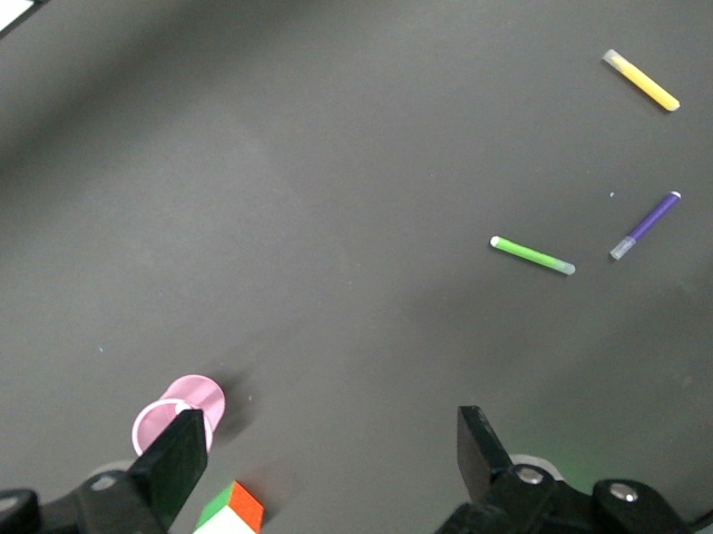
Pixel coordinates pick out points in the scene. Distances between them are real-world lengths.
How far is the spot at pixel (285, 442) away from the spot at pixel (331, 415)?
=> Roughly 75 millimetres.
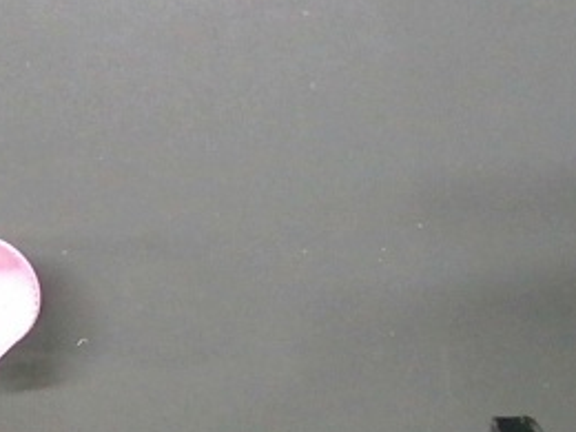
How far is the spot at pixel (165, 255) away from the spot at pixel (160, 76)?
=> Roughly 118 millimetres.
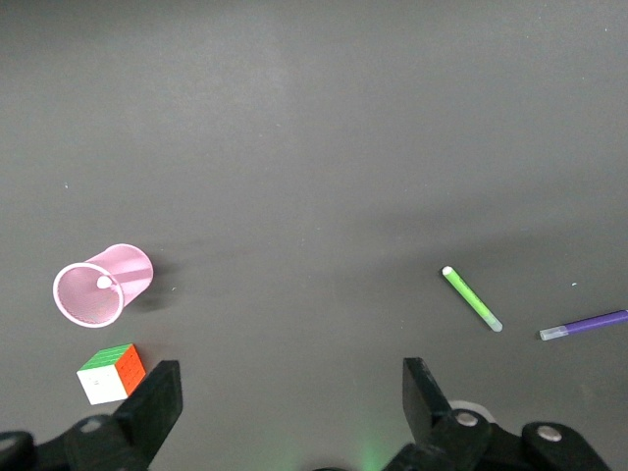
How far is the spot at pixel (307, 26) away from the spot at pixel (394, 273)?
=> Roughly 352 millimetres.
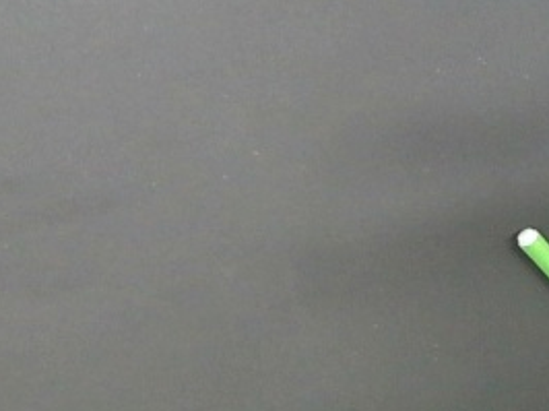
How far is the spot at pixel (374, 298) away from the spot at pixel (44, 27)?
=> Roughly 296 millimetres.
